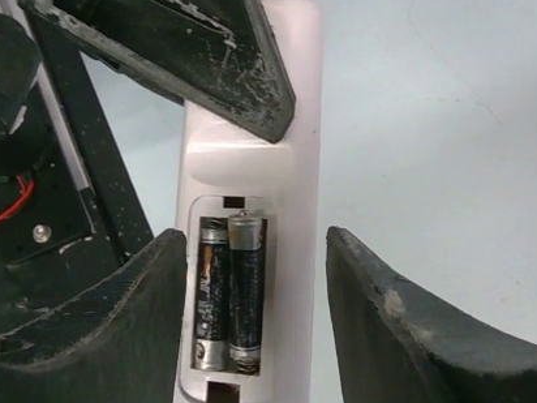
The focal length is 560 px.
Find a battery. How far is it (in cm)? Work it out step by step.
Pixel: (246, 226)
Endpoints: (246, 213), (248, 373)
Apparent size = √((248 - 246)² + (373 - 213)²) = 160 px
True size ≈ 4.8 cm
Distance = focal length × true size / apparent size = 560 × 4.8 / 160 = 16.8 cm
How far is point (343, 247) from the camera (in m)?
0.127
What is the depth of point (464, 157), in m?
0.473
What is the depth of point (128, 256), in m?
0.451
